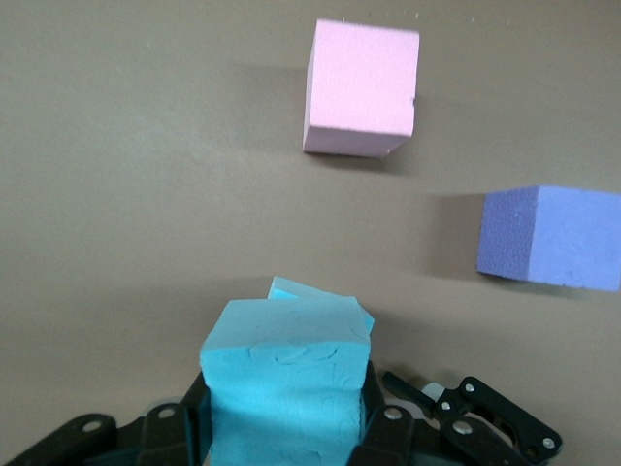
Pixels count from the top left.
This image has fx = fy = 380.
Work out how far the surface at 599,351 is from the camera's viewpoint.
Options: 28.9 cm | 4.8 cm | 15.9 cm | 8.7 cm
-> 28.9 cm
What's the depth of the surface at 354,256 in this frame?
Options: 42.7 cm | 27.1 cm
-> 27.1 cm
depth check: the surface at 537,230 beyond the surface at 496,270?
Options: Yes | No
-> No
